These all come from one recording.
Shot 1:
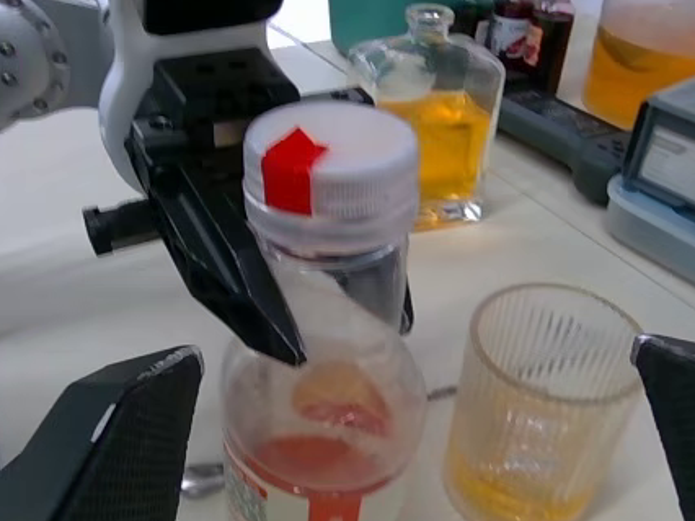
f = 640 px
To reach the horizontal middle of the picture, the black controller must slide left.
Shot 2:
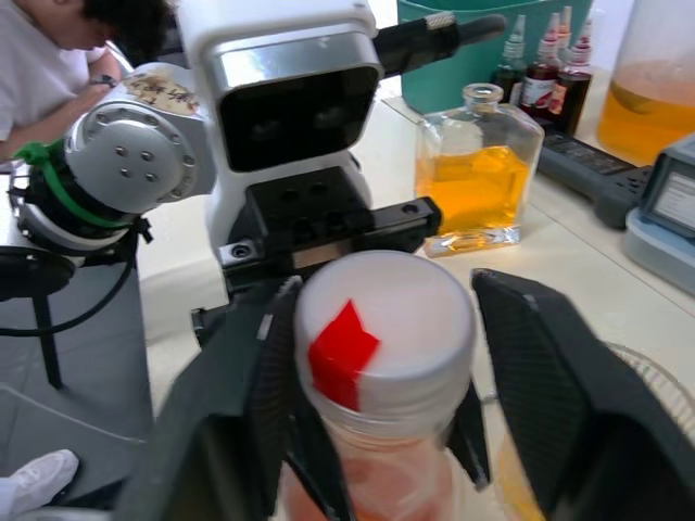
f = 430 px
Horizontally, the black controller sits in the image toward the right.
